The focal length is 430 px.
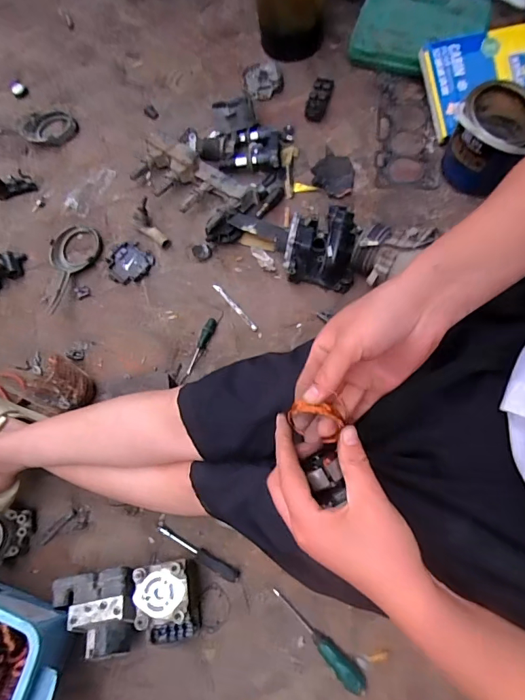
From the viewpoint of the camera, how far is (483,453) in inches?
15.00

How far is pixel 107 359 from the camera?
2.828 ft

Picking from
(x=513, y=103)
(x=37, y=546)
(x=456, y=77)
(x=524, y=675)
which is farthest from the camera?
(x=456, y=77)

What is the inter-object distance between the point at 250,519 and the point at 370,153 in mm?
853

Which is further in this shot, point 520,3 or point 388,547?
point 520,3

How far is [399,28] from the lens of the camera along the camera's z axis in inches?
40.74

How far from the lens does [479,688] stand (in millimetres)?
263

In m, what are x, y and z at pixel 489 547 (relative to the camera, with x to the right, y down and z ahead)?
(0.199, 0.173, 0.366)

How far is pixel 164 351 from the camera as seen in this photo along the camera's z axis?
0.87 m

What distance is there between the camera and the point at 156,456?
1.954 ft

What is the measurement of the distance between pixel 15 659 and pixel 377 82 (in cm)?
135.4

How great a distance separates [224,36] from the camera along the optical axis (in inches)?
42.17

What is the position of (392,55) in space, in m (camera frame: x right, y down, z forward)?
(0.315, -0.712, 1.034)

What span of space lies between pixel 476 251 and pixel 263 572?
63.7 centimetres

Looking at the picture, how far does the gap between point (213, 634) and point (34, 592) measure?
0.32 meters

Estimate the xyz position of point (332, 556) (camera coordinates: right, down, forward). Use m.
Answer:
(0.046, 0.137, 0.279)

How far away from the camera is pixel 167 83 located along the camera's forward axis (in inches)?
42.30

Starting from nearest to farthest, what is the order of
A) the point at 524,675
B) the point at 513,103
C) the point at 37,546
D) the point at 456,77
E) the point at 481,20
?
the point at 524,675 < the point at 37,546 < the point at 513,103 < the point at 456,77 < the point at 481,20

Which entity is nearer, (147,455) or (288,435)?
(288,435)

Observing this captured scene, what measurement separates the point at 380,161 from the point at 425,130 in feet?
0.44

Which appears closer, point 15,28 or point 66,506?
point 66,506

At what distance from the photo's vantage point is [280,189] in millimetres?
953

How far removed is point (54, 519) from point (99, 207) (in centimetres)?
65.4
